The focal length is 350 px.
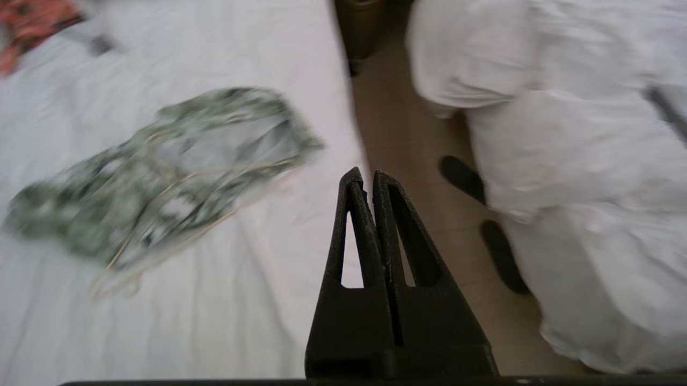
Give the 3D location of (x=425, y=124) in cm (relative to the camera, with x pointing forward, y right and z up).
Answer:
(149.8, 34.8, 30.5)

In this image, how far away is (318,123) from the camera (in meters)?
0.742

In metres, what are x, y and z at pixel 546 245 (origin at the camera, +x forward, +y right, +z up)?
(0.804, 0.472, -0.119)

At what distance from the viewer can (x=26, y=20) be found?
2.626 feet

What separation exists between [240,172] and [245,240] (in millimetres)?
136

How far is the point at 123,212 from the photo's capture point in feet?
1.798

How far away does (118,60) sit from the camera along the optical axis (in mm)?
794

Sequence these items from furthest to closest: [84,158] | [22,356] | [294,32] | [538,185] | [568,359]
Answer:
[568,359]
[294,32]
[538,185]
[84,158]
[22,356]

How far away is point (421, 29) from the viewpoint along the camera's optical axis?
1.124 meters

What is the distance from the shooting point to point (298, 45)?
33.73 inches

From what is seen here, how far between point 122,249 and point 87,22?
2.120 feet

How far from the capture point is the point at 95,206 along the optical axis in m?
0.534

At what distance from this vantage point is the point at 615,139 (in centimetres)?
68.8

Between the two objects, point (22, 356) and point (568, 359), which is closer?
point (22, 356)

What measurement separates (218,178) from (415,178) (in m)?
0.893

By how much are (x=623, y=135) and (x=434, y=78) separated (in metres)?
0.562

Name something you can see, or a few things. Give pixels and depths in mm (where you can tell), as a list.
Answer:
- shirt (161, 171): 620 mm
- hanger (124, 281)

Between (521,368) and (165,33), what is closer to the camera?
(165,33)
